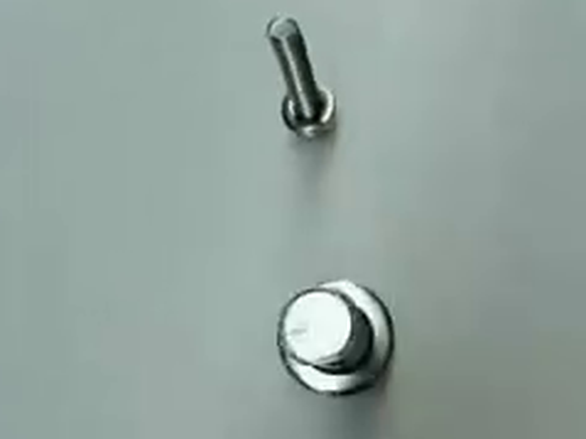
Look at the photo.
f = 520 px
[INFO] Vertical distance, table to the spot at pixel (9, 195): 0.0 cm
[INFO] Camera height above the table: 18.4 cm
